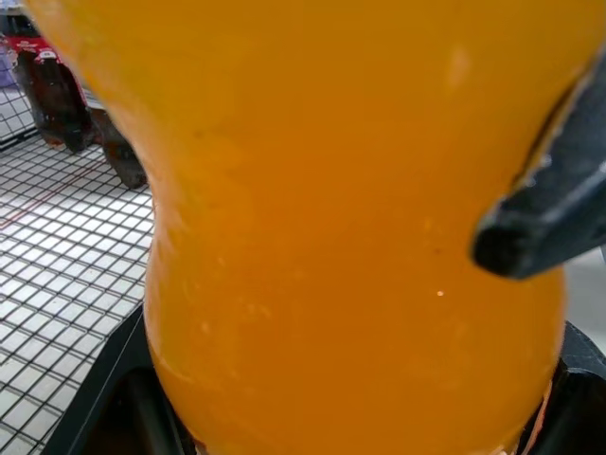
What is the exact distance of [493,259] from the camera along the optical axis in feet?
0.154

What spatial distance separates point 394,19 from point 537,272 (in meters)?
0.036

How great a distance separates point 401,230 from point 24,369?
0.749 ft

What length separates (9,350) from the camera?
0.202m

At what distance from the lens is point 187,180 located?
0.165 feet

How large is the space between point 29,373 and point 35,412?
0.024 metres

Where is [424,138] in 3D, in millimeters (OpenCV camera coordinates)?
(15, -11, 45)

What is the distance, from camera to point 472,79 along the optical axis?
4.1 centimetres

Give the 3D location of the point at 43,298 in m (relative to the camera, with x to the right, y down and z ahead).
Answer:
(-0.162, 0.043, 0.228)

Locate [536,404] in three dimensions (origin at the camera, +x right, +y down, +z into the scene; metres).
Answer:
(0.040, 0.030, 0.062)

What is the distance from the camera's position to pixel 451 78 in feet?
0.134

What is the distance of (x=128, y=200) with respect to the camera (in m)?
0.309

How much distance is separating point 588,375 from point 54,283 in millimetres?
273

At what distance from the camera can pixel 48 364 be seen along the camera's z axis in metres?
0.195

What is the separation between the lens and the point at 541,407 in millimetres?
64

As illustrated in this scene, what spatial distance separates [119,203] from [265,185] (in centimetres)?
29.8

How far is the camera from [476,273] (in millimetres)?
51

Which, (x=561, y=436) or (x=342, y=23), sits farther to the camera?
(x=561, y=436)

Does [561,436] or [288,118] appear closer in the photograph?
[288,118]
